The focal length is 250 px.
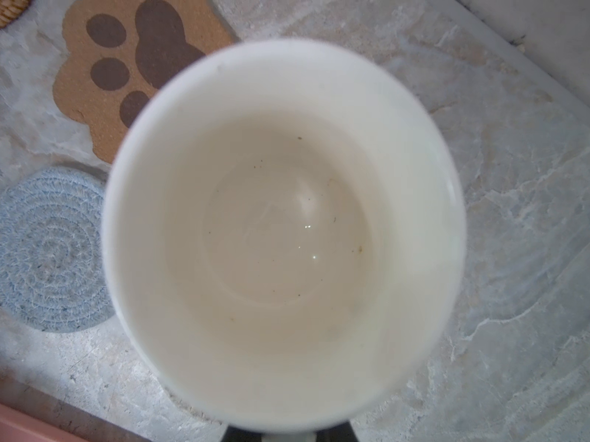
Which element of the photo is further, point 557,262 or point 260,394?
point 557,262

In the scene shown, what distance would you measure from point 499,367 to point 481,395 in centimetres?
2.7

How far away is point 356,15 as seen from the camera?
195mm

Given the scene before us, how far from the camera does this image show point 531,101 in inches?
8.39

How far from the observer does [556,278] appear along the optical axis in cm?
21.8

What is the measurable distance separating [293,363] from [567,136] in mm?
283

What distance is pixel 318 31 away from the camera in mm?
191

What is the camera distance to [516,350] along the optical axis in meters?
0.21

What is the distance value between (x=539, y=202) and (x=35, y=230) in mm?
382

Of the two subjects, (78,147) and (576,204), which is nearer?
(78,147)

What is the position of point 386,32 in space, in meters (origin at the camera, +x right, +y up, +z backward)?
(0.067, 0.130, -0.197)

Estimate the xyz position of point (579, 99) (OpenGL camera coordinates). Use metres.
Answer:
(0.230, 0.092, -0.222)

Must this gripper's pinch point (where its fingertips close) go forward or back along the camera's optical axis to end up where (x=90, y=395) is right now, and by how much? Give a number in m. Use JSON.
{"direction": "forward", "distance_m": 0.079}

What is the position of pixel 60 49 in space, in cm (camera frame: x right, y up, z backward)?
(-15.9, 10.9, -16.8)

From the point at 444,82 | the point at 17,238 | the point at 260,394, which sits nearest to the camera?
the point at 260,394

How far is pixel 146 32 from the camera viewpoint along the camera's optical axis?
0.555 feet

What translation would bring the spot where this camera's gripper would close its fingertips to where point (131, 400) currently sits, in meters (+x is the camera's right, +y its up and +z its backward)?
(-0.118, -0.071, -0.083)

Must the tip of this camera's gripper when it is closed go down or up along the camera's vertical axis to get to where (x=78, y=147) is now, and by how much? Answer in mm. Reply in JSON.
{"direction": "up", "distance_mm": 105}

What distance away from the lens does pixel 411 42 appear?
200 millimetres

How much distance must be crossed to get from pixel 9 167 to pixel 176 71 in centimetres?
13.1

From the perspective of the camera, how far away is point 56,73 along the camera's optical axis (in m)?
0.17

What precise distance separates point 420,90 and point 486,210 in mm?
104

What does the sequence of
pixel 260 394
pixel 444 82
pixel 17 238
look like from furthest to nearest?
1. pixel 444 82
2. pixel 17 238
3. pixel 260 394

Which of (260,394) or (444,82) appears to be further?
(444,82)

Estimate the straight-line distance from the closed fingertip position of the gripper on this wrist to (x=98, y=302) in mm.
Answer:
154

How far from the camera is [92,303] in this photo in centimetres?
16.6

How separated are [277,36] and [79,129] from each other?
152 millimetres
